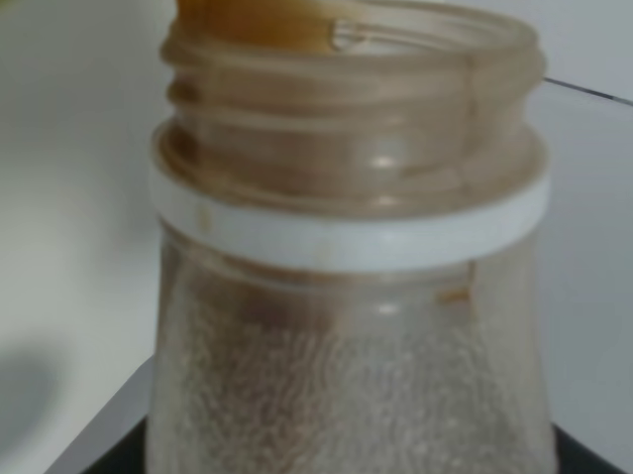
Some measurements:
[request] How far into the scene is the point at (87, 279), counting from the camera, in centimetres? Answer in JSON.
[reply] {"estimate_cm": 23.6}
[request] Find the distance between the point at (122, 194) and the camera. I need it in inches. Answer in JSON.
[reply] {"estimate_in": 9.2}
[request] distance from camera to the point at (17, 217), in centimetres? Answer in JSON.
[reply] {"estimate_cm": 19.6}
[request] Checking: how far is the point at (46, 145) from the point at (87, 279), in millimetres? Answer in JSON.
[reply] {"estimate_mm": 60}
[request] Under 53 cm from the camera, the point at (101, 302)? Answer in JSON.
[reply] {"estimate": true}
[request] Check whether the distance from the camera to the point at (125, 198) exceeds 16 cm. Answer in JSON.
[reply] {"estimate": true}
